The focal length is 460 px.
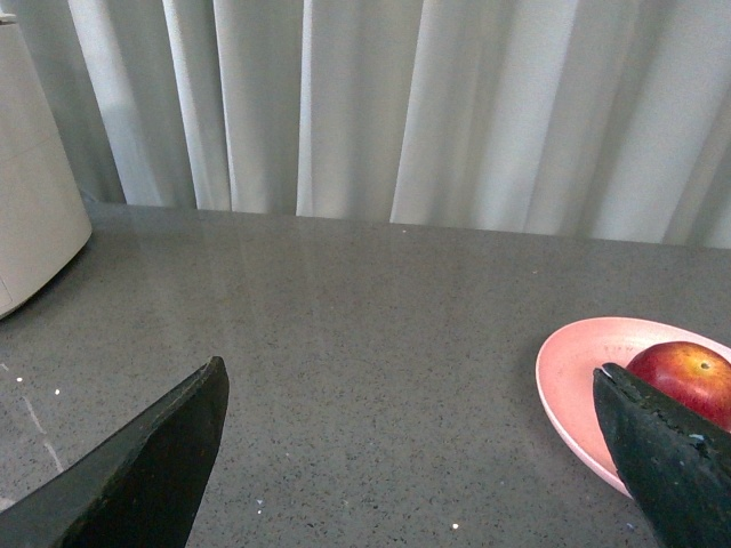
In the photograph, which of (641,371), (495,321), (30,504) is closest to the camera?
(30,504)

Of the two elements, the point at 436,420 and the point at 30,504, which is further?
the point at 436,420

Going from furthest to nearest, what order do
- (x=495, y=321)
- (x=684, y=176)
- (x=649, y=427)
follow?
1. (x=684, y=176)
2. (x=495, y=321)
3. (x=649, y=427)

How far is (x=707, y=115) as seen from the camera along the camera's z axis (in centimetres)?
57.9

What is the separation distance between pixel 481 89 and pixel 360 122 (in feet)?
0.578

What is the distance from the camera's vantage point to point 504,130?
0.639 metres

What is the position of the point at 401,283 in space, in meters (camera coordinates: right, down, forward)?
(0.047, 0.004, 0.585)

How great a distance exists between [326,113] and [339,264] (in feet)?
0.706

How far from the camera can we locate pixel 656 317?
0.521 m

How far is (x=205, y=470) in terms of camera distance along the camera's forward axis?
90 millimetres

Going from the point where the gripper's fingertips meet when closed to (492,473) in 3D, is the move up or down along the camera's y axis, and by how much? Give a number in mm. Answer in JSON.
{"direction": "down", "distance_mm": 128}

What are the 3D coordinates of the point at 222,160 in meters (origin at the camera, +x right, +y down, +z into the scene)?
(-0.228, -0.193, 0.727)

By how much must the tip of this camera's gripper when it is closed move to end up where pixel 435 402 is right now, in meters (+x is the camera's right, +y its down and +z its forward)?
(0.055, 0.089, 0.310)

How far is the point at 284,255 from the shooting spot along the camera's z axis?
2.136 feet

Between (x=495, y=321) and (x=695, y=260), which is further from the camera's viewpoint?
(x=695, y=260)

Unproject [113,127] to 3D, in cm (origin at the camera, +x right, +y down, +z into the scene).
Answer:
(-39.5, -24.2, 71.1)

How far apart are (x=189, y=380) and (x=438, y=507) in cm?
29.0

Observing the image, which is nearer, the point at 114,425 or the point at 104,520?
the point at 104,520

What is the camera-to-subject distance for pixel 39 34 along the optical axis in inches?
26.19

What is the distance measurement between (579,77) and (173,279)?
23.16 inches

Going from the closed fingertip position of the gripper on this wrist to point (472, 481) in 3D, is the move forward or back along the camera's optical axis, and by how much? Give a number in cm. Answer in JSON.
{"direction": "forward", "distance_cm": 24.3}

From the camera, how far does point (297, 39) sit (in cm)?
62.0

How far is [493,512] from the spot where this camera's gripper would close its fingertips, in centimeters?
27.8

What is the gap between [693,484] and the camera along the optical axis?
73mm

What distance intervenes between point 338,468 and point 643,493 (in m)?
0.298

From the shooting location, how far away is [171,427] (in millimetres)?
77
